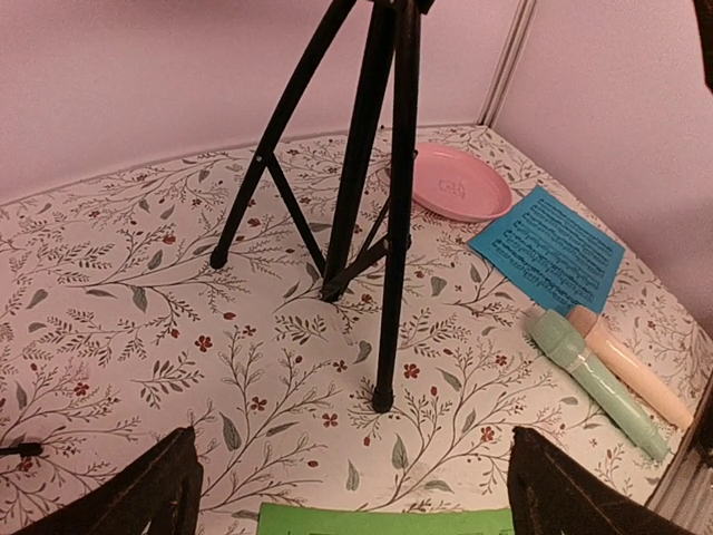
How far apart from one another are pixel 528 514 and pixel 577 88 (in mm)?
809

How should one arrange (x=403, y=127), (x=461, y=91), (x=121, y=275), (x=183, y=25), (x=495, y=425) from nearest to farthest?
(x=403, y=127) → (x=495, y=425) → (x=121, y=275) → (x=183, y=25) → (x=461, y=91)

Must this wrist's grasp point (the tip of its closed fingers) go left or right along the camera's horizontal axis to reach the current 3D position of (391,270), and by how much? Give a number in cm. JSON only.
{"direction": "right", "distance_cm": 2.5}

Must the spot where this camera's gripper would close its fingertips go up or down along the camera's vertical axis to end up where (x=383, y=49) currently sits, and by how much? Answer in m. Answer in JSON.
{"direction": "up", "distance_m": 0.182}

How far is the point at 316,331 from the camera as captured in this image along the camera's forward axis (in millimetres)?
363

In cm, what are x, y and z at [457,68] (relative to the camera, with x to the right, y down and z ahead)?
(21.8, -40.4, 70.3)

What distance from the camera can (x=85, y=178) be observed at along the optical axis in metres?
0.47

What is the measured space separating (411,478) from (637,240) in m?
0.64

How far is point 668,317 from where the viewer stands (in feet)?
1.56

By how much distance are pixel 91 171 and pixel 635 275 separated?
902mm

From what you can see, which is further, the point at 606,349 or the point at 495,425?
the point at 606,349

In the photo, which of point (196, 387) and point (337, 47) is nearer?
point (196, 387)

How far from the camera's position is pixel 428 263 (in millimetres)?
457

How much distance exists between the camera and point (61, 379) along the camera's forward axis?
268mm

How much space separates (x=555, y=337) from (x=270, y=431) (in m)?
0.30

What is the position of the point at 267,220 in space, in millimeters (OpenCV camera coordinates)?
(-105, -52, 460)

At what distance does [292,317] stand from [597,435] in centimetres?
35.1

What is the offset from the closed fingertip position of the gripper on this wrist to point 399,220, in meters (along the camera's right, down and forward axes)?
(0.028, -0.078, 0.137)

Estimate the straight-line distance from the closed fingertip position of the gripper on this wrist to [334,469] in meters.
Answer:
0.21

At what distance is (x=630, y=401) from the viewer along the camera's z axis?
32.0cm

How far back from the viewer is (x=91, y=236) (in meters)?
0.39

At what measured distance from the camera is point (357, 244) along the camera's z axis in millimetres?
457

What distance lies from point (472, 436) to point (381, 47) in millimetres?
320

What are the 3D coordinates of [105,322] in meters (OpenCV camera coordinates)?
(-0.246, 0.060, 0.319)

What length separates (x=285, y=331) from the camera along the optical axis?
14.05 inches

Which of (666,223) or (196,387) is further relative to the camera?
(666,223)

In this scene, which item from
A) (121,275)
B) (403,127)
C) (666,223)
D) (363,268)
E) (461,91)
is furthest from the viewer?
(461,91)
